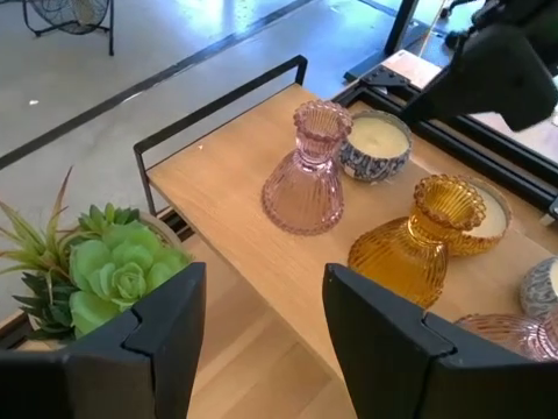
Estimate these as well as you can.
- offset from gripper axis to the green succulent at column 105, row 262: Left by 101 mm, down by 72 mm.
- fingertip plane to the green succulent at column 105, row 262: 149 mm.
